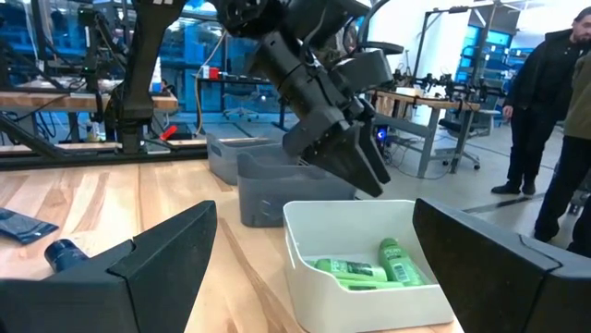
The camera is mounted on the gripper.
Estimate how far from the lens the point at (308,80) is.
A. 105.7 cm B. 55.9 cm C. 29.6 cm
C.
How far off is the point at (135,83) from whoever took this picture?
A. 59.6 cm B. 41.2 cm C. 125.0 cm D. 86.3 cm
A.
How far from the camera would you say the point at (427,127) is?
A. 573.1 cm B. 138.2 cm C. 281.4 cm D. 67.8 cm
C.
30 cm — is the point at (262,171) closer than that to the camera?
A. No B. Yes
A.
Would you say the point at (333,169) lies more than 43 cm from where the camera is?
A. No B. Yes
A.
